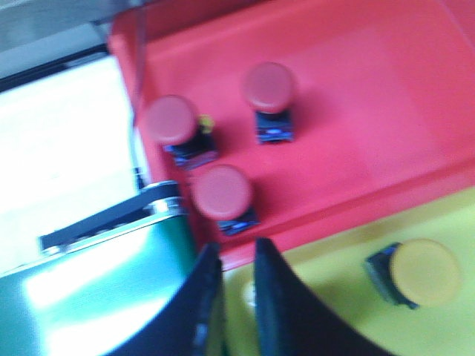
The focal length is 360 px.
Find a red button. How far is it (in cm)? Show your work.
Location: (221, 190)
Edge pixels: (192, 192), (251, 192)
Size in the image = 251 − 192 = 59 px
True size ≈ 3.9 cm
Distance = focal length × true size / size in the image = 360 × 3.9 / 59 = 23.8 cm
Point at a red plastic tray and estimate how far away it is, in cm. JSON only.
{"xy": [383, 144], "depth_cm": 31.6}
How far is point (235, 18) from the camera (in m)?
0.369
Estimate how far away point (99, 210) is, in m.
0.329
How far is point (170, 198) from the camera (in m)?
0.251
